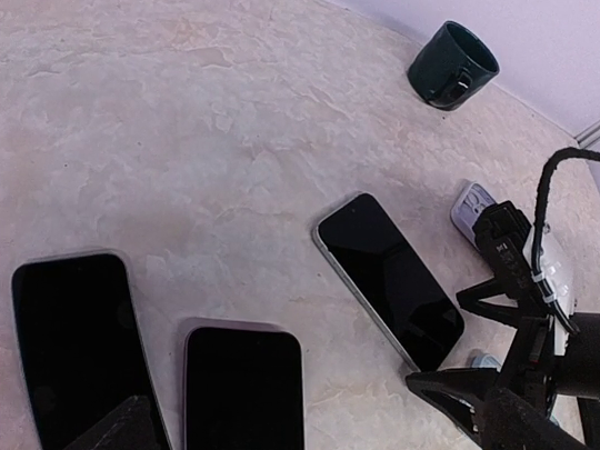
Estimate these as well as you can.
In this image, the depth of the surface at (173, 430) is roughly 7.5 in.
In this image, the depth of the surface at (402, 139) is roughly 15.4 in.
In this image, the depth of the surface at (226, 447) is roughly 7.6 in.
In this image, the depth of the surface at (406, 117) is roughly 16.3 in.
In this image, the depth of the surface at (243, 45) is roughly 14.0 in.
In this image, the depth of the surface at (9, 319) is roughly 6.9 in.
